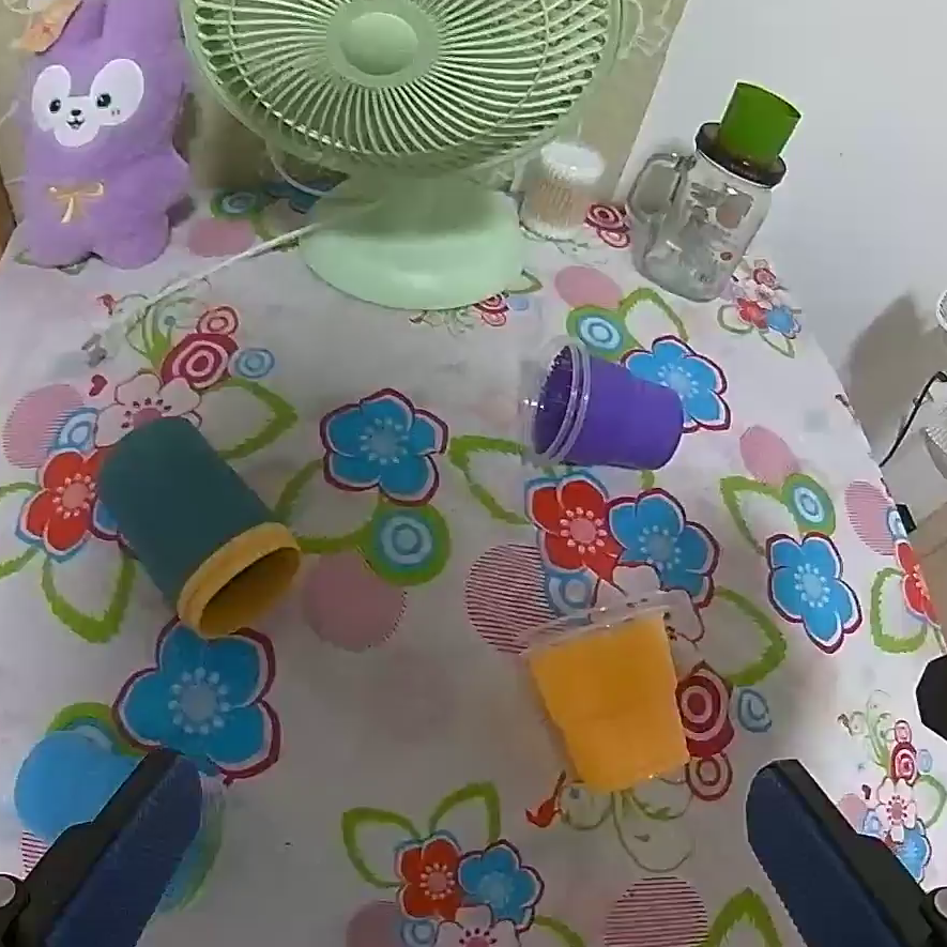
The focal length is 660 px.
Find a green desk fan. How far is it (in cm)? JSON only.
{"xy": [400, 0], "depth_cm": 20.5}
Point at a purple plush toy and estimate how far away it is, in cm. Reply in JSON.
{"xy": [103, 169], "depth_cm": 34.4}
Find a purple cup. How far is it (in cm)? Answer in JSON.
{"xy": [591, 410], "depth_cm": 34.3}
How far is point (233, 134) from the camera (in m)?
0.434
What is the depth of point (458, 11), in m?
0.210
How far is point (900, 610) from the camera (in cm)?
40.1
